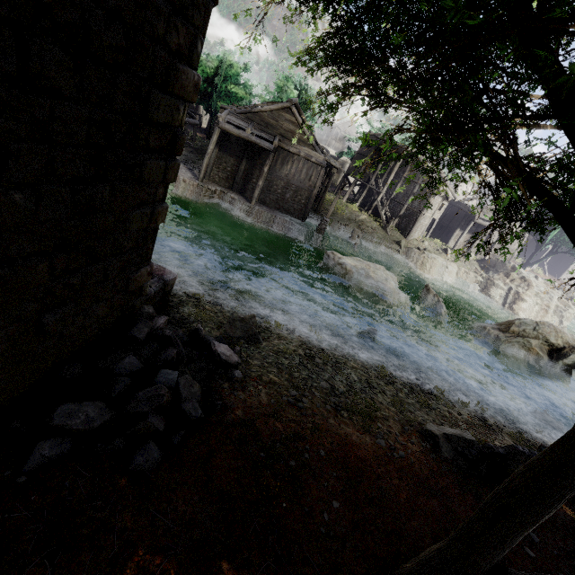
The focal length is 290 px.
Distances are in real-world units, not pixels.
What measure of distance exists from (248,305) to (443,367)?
1033 cm

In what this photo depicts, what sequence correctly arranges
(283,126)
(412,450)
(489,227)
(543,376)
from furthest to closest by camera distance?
(283,126) → (543,376) → (412,450) → (489,227)

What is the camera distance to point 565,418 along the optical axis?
1408cm

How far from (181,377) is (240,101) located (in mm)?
47050

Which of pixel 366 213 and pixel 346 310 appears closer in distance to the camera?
pixel 346 310

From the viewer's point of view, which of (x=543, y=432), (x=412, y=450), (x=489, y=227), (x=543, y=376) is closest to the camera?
(x=489, y=227)

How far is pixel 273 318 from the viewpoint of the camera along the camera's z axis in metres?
11.5

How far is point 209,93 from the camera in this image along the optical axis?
41344mm

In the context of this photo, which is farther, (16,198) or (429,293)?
(429,293)

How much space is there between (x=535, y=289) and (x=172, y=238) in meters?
40.1

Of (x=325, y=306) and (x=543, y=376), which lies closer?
(x=325, y=306)

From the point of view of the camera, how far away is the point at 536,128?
2084mm

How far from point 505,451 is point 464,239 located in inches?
1576

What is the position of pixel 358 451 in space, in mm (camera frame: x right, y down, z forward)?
(1453, 3335, 5848)

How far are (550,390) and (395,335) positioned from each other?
11.4 m

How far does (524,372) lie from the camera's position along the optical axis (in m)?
19.0

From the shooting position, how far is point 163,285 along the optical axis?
7871mm

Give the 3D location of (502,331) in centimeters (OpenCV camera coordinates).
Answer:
(1403, 290, 1875)

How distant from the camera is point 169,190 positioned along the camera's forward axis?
23609mm

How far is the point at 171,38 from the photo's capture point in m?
3.53

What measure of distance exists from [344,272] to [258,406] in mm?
14512

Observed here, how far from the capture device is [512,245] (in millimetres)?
40312

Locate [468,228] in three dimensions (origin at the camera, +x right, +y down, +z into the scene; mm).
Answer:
(23535, -7650, 37375)
